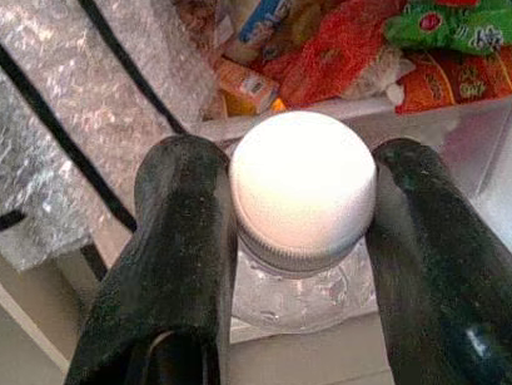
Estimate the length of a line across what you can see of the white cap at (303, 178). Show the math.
Physical size ≈ 2.9 cm
Edges: (291, 112), (320, 272)
Size in the image = √((320 − 291)² + (272 − 112)²) = 163 px
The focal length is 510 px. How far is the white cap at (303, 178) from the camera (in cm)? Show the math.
Distance from the camera = focal length × physical size ÷ size in the image = 510 × 2.9 ÷ 163 = 9.1 cm
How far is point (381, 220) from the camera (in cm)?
8.7
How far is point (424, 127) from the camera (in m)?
0.732
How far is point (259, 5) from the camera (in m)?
0.655
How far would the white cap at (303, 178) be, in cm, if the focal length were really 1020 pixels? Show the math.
Distance from the camera = focal length × physical size ÷ size in the image = 1020 × 2.9 ÷ 163 = 18.1 cm
